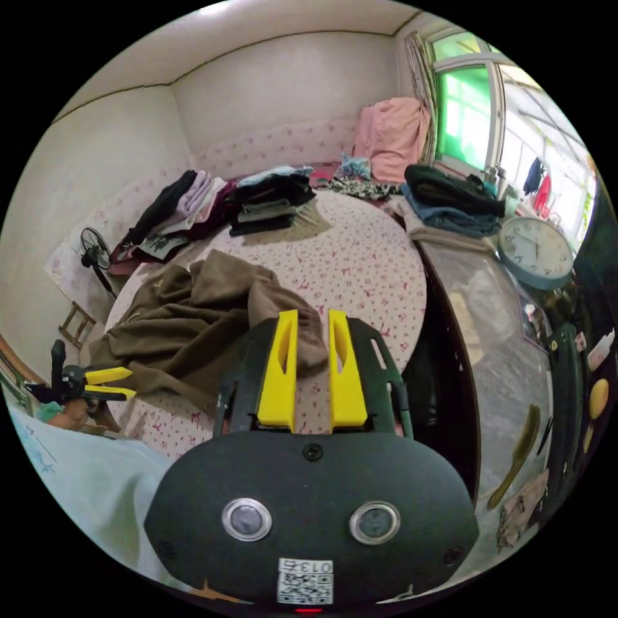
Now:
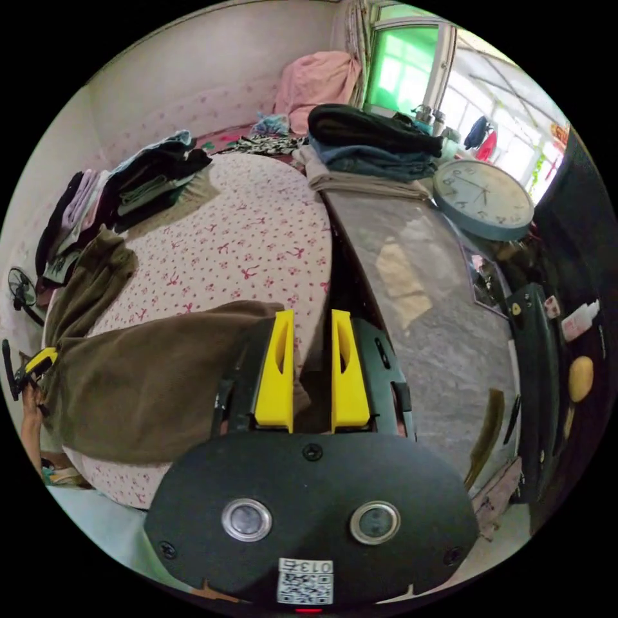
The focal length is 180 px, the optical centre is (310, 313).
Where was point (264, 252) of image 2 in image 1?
[379, 280]
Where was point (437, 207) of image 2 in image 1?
[500, 260]
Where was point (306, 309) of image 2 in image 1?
[411, 324]
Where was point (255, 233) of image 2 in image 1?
[371, 265]
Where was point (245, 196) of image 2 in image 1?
[356, 234]
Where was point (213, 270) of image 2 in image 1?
[340, 285]
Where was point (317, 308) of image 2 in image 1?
[418, 325]
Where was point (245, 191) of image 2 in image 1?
[355, 230]
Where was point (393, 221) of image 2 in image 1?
[468, 269]
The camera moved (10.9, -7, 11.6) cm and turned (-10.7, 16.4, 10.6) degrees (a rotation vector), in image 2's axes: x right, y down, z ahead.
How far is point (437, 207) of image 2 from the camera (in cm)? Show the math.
Match in image 1: (500, 260)
Lens distortion: too large to triangulate
Estimated depth ≈ 40.2 cm
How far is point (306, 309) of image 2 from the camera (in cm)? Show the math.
Match in image 1: (411, 324)
Lens distortion: too large to triangulate
Estimated depth ≈ 27.4 cm
